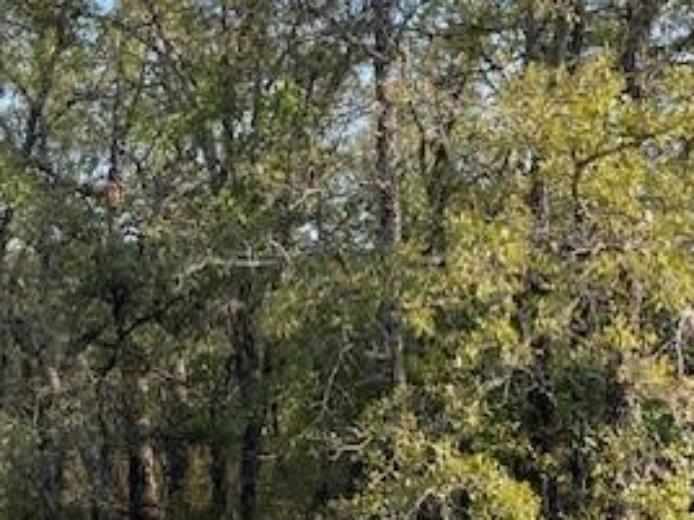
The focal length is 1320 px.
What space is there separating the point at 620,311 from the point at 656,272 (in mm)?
426

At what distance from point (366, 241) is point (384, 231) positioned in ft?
1.68

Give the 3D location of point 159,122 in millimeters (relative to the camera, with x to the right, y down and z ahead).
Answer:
(-1819, -1330, 12664)

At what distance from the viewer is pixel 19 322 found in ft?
39.1

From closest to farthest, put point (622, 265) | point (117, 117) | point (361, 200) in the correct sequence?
point (622, 265) → point (361, 200) → point (117, 117)

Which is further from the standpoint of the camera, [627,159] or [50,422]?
[50,422]

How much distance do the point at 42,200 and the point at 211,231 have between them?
63.7 inches

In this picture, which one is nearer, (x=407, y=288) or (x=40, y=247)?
(x=407, y=288)

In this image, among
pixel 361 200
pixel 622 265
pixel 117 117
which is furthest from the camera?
pixel 117 117

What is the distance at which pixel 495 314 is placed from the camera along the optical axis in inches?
315

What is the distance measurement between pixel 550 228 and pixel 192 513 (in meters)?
7.92

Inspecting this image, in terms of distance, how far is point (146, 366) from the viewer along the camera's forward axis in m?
12.9

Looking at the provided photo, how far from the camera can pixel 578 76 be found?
8.27 metres

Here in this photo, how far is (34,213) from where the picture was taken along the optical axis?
1155 centimetres

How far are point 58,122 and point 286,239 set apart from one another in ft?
11.1

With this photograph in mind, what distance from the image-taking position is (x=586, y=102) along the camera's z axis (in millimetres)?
7745

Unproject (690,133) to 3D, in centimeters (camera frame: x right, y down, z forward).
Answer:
(201, -75, 796)

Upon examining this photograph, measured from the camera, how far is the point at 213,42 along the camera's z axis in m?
12.2

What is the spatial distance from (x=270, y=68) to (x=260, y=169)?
1.92 m

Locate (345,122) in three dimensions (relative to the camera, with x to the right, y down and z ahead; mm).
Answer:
(-17, -1176, 11335)

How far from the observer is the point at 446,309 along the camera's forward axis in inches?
347

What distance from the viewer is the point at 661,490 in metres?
8.01

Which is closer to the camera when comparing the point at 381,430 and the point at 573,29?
the point at 381,430
